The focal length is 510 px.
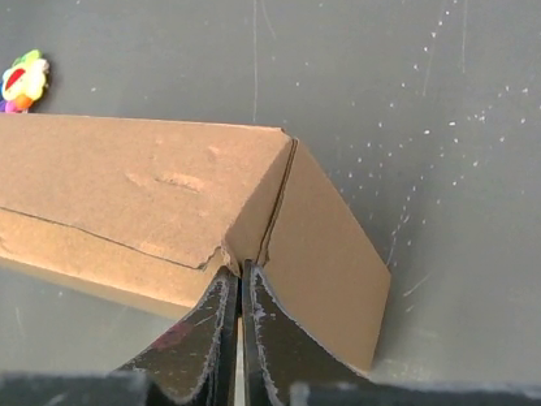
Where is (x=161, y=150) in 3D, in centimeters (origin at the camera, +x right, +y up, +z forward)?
(-3.6, 1.8, 16.9)

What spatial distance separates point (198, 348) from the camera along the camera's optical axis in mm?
87

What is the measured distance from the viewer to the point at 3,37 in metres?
0.537

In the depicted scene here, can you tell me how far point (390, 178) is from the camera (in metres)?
0.332

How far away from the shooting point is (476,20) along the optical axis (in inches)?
13.11

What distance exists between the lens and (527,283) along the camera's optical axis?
0.287m

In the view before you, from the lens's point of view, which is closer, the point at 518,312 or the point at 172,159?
the point at 172,159

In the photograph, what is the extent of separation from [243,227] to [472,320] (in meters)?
0.205

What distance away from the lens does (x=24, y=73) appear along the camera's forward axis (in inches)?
18.82

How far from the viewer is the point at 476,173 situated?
311mm

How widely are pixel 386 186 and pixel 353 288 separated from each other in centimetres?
11.1

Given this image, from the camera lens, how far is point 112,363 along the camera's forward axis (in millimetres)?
386

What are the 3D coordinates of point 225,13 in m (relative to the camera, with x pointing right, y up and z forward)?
(-0.037, 0.156, 0.419)

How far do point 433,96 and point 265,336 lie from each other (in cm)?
27.8

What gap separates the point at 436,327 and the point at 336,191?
0.147 m

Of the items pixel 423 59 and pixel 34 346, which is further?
pixel 34 346

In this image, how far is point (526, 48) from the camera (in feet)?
1.037

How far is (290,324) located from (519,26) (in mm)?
300

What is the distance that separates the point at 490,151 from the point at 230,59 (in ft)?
0.681

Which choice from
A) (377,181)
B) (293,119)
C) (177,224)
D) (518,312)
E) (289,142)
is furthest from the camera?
(293,119)

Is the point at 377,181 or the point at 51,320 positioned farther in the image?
the point at 51,320

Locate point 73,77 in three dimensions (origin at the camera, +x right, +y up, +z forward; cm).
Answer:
(-18.7, 11.9, 47.7)

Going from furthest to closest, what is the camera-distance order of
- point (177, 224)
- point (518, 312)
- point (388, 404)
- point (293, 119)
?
point (293, 119)
point (518, 312)
point (177, 224)
point (388, 404)
